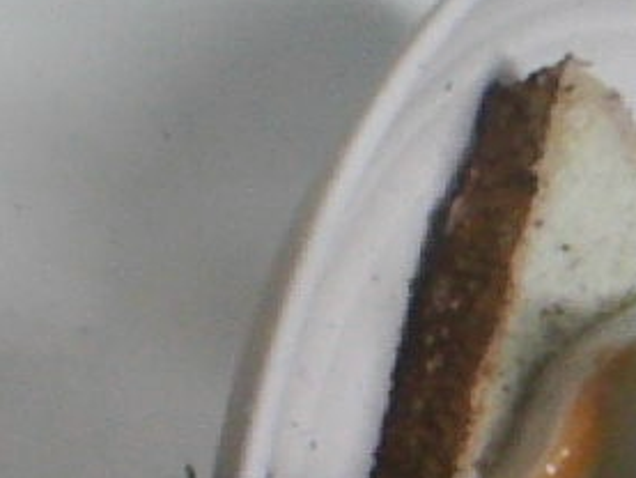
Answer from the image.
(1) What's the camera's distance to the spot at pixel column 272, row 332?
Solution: It's about 11.6 centimetres away.
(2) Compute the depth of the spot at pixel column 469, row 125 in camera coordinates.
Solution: The spot at pixel column 469, row 125 sits about 17.0 centimetres away.
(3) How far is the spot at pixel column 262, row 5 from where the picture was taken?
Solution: Roughly 27.7 centimetres.
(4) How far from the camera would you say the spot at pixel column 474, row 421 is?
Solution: It's roughly 14.8 centimetres from the lens.
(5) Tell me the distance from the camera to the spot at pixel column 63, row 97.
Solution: It's roughly 22.9 centimetres from the lens.
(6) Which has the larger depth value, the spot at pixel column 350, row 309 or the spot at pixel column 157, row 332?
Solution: Looks like the spot at pixel column 157, row 332.
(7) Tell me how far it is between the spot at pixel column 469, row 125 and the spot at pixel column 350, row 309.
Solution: Roughly 3.6 centimetres in a straight line.
